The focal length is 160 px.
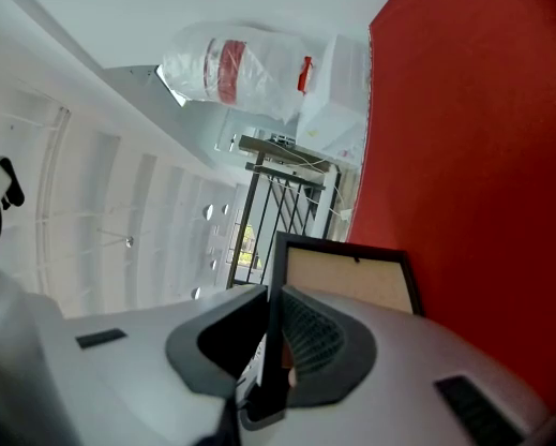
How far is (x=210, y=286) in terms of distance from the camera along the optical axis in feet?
20.23

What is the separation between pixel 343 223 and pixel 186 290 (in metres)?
6.38

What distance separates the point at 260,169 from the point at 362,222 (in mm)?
1742

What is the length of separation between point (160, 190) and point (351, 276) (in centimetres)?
505.6

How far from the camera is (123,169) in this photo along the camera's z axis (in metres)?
2.49

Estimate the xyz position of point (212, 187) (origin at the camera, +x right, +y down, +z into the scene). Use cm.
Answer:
(-228.7, -123.3, 528.4)

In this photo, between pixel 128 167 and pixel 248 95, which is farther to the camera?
pixel 128 167

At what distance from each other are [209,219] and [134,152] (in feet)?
10.65

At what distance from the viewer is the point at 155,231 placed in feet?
13.19

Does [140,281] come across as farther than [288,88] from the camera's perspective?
Yes

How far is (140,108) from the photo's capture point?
3.183ft

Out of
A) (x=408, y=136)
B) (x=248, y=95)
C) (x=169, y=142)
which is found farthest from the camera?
(x=169, y=142)

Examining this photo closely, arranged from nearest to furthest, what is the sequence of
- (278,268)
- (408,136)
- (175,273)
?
(278,268), (408,136), (175,273)

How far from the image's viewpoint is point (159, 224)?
4112mm

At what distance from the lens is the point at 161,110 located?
126.7 cm

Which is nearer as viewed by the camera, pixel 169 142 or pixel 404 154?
pixel 404 154

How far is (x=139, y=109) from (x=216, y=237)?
510.4 centimetres

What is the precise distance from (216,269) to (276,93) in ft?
21.40

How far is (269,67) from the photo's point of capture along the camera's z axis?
30.1cm

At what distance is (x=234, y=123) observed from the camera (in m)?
3.99

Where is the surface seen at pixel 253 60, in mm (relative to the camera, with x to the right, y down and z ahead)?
(-60, -405, 287)

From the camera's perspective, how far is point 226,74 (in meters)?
0.31

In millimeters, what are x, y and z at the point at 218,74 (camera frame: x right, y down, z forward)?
(-161, -395, 313)
